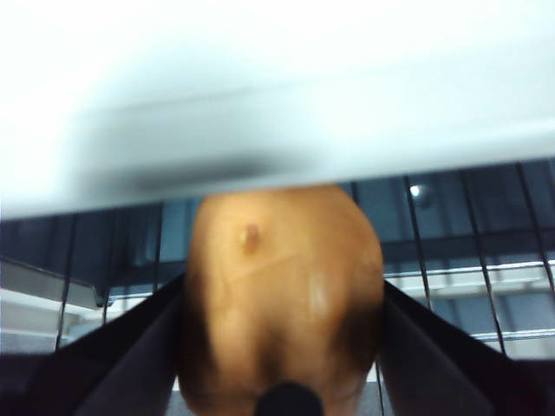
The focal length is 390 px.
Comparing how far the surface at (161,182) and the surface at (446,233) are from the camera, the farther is the surface at (446,233).
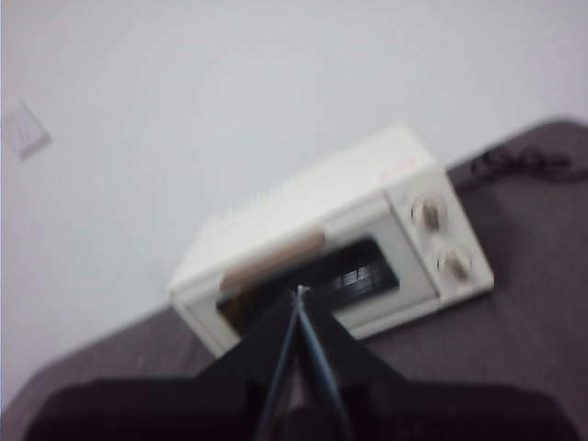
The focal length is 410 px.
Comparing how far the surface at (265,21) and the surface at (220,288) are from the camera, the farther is the surface at (265,21).
